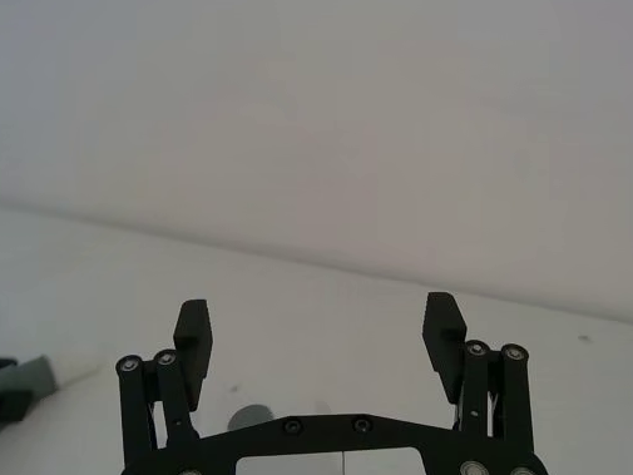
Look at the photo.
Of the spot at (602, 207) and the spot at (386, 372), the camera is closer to the spot at (386, 372).
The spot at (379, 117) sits 37.2 cm from the camera.
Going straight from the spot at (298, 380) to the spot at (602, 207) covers 26.2 cm.
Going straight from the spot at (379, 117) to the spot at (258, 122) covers 9.4 cm.
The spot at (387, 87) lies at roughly 36.0 cm from the camera.
